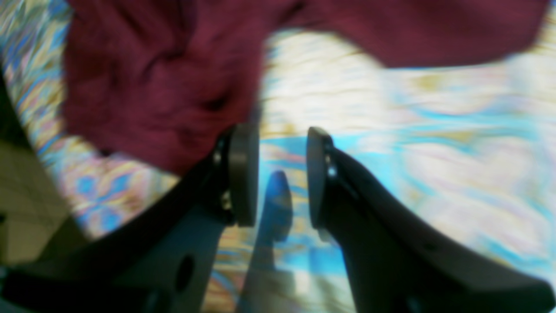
- Tell me: pixel 335,292 or pixel 325,88, which is nearer the camera?
- That's pixel 335,292.
- What's the spatial distance between pixel 157,260 and pixel 335,292?
- 12 centimetres
- What depth would a depth sensor at the camera report for pixel 157,260?
- Pixel 157,260 sits about 6 centimetres away.
- Let me know the depth of pixel 386,198.
- Pixel 386,198 sits about 7 centimetres away.
- What's the distance from my viewpoint to pixel 396,50?
- It's 16 centimetres away.
- What depth does the camera see pixel 391,118 at?
- The camera is 15 centimetres from pixel 391,118.
